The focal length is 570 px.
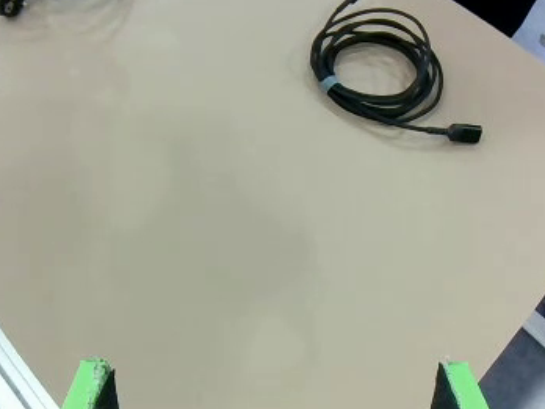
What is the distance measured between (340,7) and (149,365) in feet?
1.343

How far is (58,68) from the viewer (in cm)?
56.3

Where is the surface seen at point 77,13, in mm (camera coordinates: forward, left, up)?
(607, 224, 223)

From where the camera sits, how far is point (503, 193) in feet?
1.630

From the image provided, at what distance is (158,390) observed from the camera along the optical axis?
0.404 metres

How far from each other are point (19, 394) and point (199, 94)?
1.197ft

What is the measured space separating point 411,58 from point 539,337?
100.2 centimetres

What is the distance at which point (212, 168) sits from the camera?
1.646 feet

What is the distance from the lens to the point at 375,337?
428 mm

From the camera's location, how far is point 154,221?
47.5 cm

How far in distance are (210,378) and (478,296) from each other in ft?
0.744

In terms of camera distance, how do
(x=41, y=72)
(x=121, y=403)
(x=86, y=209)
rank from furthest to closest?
(x=41, y=72) > (x=86, y=209) > (x=121, y=403)

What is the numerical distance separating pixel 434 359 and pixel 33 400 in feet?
1.326

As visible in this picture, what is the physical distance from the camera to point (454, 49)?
0.586 metres

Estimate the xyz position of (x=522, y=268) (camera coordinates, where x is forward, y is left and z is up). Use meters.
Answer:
(0.459, -0.217, -0.054)

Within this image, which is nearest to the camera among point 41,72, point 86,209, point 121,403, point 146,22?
point 121,403

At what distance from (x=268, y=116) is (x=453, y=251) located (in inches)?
8.26

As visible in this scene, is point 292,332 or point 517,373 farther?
point 517,373

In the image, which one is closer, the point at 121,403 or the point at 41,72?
the point at 121,403

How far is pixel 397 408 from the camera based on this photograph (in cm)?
40.1

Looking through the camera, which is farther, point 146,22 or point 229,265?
point 146,22

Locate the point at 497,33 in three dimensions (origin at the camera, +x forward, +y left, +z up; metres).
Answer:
(0.604, -0.260, 0.199)

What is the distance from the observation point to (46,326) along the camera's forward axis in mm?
426
